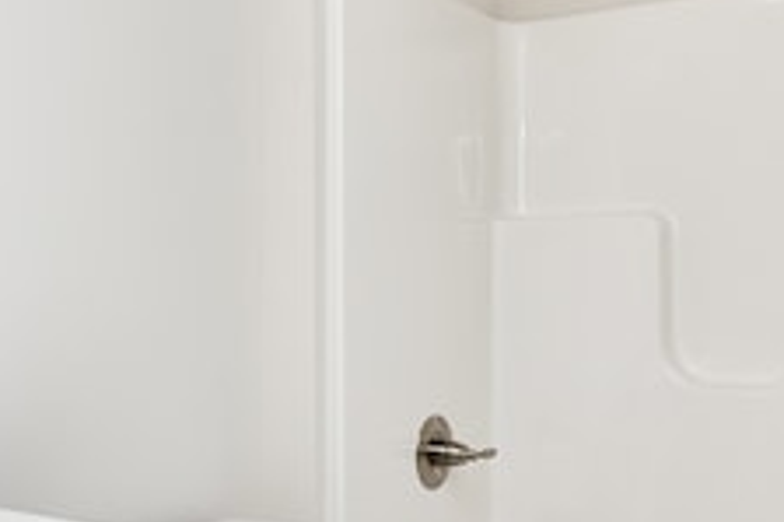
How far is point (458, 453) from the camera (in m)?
2.166
